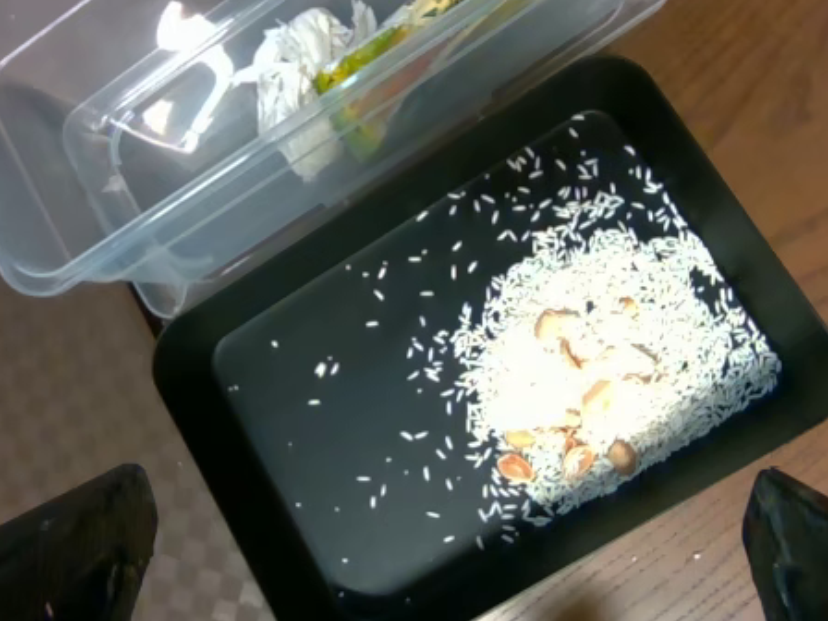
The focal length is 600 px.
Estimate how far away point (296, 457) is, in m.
0.312
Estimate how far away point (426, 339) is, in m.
0.307
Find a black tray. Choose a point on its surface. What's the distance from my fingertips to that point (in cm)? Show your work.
Where the fingertips would meet: pixel (440, 521), depth ≈ 9.5 cm
Black tray: pixel (272, 444), depth ≈ 31.4 cm
Ahead = object depth − fingertip depth = 31.4 − 9.5 = 21.9 cm
Right of the fingertips ≈ -8.8 cm
Down from the fingertips ≈ 4.1 cm
Straight-line distance = √(ahead² + right² + down²) = √(21.9² + (-8.8)² + 4.1²) = 24.0 cm
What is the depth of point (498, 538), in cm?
29.3
